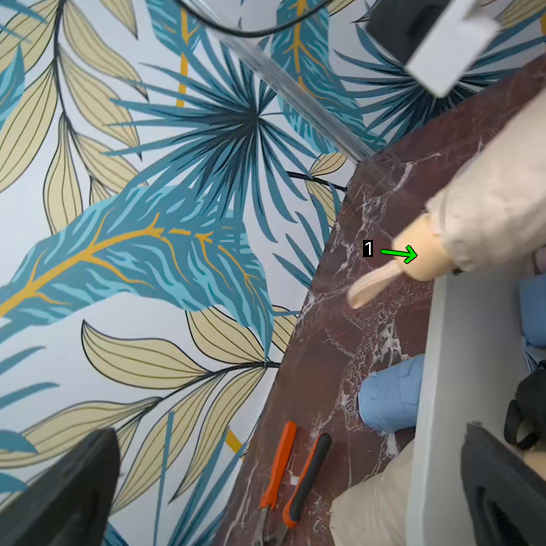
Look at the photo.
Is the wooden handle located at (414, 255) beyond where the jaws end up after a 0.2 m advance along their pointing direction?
nope
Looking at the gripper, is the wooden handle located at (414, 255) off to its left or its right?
It's right for the wooden handle located at (414, 255).
